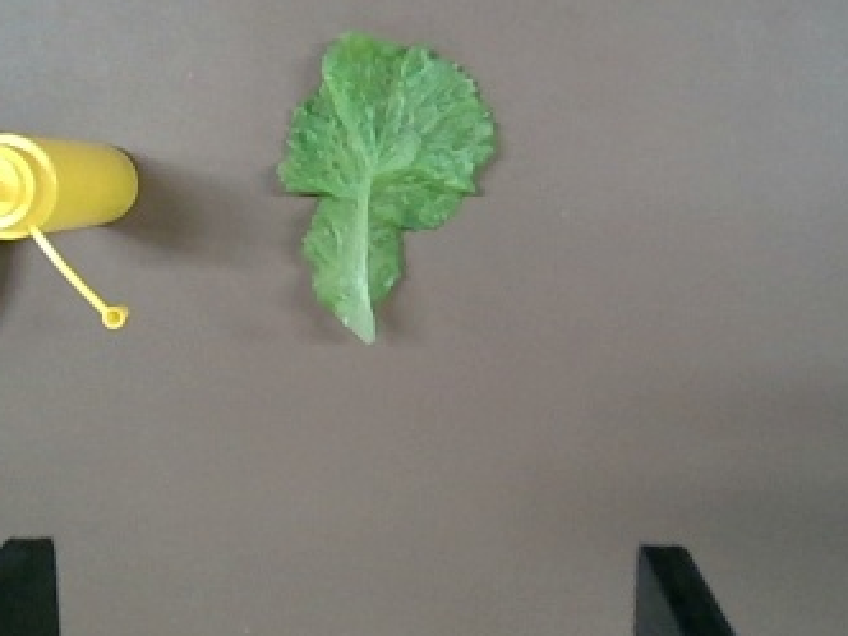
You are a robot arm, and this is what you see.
In the approach direction, what's the distance between the fingertips and the leaf near (x=394, y=139) (m)? A rough figure will do.

0.41

In the wrist-mounted camera's frame, is an up or a down shift needed to point at the leaf near (x=394, y=139)?

up

